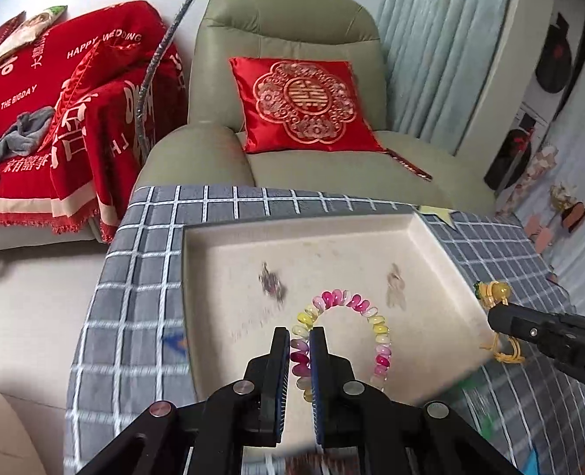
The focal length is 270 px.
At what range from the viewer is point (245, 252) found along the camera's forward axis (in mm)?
280

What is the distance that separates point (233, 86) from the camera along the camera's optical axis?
2.562 feet

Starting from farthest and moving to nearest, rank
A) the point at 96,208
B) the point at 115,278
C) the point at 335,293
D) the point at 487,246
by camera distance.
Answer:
the point at 96,208, the point at 487,246, the point at 115,278, the point at 335,293

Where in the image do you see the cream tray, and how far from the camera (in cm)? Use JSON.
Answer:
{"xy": [218, 282], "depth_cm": 24.7}

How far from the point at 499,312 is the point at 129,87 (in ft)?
3.147

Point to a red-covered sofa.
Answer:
[54,61]

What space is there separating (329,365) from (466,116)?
1108 millimetres

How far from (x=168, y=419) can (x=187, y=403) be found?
5.46 inches

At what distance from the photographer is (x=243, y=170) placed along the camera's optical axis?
57.1 cm

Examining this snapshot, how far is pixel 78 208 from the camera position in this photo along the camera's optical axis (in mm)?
574

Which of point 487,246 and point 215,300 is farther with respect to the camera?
point 487,246

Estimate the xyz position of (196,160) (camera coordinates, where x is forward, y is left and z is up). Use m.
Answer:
(0.511, 0.195, 0.160)

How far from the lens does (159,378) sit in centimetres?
17.5

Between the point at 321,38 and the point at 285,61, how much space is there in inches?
10.16

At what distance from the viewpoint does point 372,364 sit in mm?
207

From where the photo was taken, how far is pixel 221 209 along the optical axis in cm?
33.2

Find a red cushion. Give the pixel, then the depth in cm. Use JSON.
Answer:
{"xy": [303, 102], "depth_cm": 71.0}

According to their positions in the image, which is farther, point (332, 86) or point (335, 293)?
point (332, 86)

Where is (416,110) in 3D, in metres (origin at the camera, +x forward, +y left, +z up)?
(0.966, -0.514, 0.552)

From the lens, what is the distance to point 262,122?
2.253ft
